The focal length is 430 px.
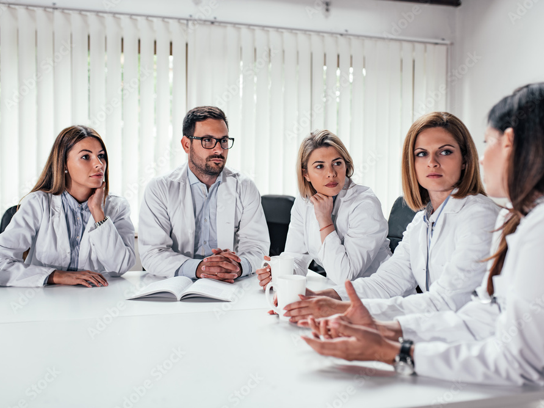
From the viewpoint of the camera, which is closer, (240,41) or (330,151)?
(330,151)

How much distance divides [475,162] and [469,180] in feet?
0.25

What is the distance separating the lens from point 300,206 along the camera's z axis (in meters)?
2.24

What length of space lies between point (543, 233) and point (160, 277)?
5.14 ft

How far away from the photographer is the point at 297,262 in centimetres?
202

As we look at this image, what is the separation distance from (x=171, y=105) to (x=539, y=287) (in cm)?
321

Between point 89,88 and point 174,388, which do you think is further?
point 89,88

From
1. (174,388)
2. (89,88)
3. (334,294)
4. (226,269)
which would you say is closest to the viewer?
(174,388)

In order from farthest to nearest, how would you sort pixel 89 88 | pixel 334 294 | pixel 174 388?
pixel 89 88, pixel 334 294, pixel 174 388

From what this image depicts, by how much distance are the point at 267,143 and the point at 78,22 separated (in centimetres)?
177

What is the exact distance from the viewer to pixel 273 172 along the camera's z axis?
3.78m

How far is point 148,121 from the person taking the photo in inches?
138

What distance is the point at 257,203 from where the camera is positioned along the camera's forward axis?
2361 millimetres

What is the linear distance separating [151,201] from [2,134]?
1903mm

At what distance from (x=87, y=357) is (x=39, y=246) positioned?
1.13 meters

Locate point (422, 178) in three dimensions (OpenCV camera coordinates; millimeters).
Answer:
(562, -97, 1577)

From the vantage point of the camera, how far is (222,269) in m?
1.86

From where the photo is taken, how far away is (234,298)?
5.09 feet

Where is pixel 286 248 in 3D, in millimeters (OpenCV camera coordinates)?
(73, 229, 2204)

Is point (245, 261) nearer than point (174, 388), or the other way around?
point (174, 388)

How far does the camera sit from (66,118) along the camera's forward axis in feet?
11.1

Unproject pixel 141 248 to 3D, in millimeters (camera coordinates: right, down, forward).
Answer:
(-628, 217, 2066)

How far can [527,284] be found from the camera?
0.81 m
